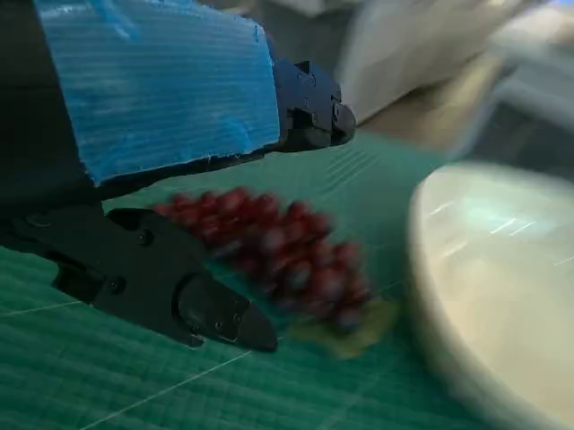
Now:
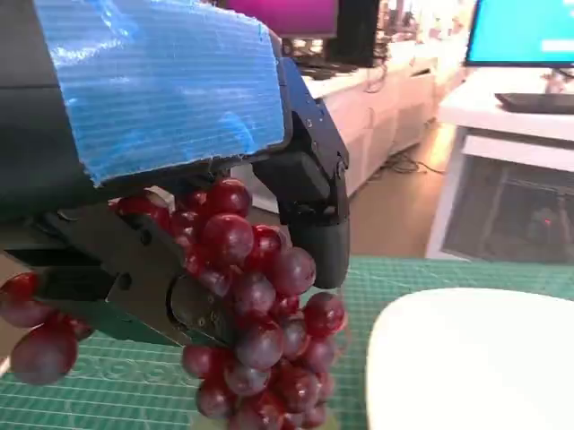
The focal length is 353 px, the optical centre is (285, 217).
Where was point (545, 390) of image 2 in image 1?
[549, 274]
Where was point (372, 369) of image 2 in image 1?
[421, 214]
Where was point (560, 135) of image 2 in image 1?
out of view
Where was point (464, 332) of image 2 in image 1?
[493, 216]
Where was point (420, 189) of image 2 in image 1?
[440, 126]
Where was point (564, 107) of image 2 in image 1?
out of view
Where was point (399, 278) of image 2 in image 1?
[434, 171]
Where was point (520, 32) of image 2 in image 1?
out of view
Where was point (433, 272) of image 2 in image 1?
hidden
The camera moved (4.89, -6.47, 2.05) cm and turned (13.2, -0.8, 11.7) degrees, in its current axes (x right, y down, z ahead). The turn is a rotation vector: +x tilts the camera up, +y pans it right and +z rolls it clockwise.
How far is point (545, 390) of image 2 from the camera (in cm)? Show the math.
Same point in image 1: (549, 274)
Lens distortion: small
Without the rotation = (549, 274) rotated by (-13.2, 0.8, -11.7) degrees = (585, 302)
Disparity in y = 302 - 390 = -88 px
Pixels from centre = 302 - 217 = 85 px
Depth = (focal length * move down - pixels from centre * move ahead) / disparity = (353 * (-6.47) - 85 * 2.05) / (-88) = (-2283.91 - 174.25) / (-88) = -2458.16 / (-88) = 27.9 cm
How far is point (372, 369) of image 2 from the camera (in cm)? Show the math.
Same point in image 1: (421, 214)
Lens distortion: small
Without the rotation = (421, 214) rotated by (-13.2, 0.8, -11.7) degrees = (434, 267)
Disparity in y = 267 - 369 = -102 px
Pixels from centre = 267 - 217 = 50 px
Depth = (focal length * move down - pixels from centre * move ahead) / disparity = (353 * (-6.47) - 50 * 2.05) / (-102) = (-2283.91 - 102.5) / (-102) = -2386.41 / (-102) = 23.4 cm
